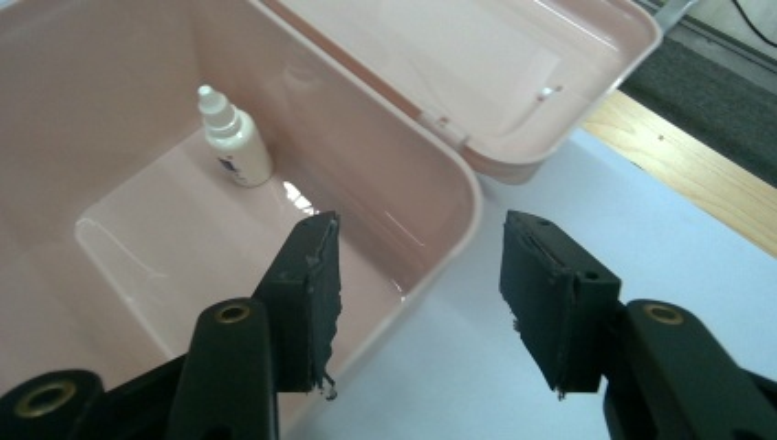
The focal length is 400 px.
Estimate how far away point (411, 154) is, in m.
0.170
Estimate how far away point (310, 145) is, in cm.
26.0
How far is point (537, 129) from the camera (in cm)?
18.3
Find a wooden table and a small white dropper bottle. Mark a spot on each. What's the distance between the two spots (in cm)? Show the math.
Wooden table: at (697, 173), depth ≈ 32.2 cm
Small white dropper bottle: at (233, 138), depth ≈ 23.2 cm
Gap across the image ≈ 34.3 cm
Depth gap = 32.2 − 23.2 = 9.0 cm
Distance = √(gap across the image² + depth gap²) = √(34.3² + 9.0²) = 35.5 cm
